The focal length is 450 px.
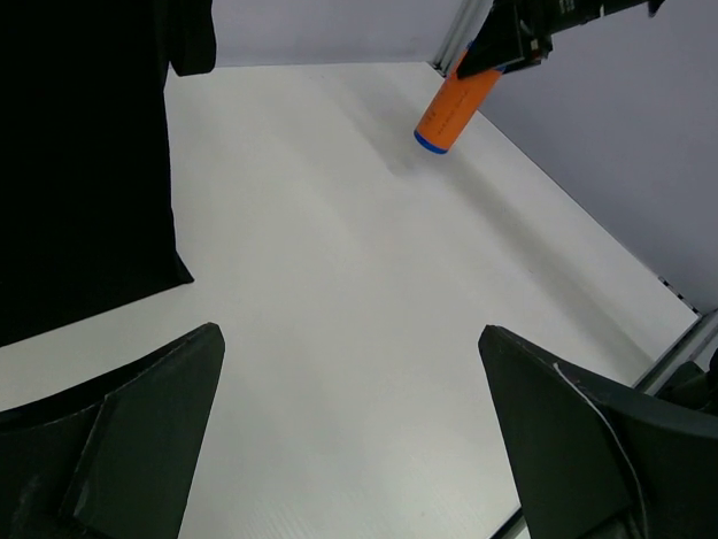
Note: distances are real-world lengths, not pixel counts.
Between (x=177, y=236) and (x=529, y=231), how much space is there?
19.68 inches

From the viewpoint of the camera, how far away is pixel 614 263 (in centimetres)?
70.9

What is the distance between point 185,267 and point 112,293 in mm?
74

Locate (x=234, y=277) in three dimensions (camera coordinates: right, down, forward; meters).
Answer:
(-0.127, 0.008, 0.457)

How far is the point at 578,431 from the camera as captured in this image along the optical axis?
0.085m

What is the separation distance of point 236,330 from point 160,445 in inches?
12.95

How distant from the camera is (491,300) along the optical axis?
563 mm

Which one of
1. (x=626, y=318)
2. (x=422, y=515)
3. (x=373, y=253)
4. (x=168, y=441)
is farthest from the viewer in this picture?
(x=626, y=318)

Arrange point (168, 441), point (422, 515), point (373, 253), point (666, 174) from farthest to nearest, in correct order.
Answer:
1. point (666, 174)
2. point (373, 253)
3. point (422, 515)
4. point (168, 441)

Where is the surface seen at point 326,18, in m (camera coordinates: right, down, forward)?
(-0.055, -0.432, 0.774)

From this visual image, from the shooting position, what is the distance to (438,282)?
0.551 meters

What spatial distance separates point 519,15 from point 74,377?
55.0 cm

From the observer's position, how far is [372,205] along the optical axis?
601 millimetres

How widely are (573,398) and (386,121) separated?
71.5 centimetres

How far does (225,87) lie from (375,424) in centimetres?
52.4

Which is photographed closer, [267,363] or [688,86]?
[267,363]

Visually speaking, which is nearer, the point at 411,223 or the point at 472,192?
the point at 411,223

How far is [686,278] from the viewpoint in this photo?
765 mm

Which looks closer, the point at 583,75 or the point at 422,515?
the point at 422,515

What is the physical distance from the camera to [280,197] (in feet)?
1.814

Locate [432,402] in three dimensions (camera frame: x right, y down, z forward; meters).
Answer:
(0.073, 0.132, 0.442)

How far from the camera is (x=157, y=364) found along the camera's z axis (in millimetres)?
103

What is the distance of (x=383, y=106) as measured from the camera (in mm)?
778
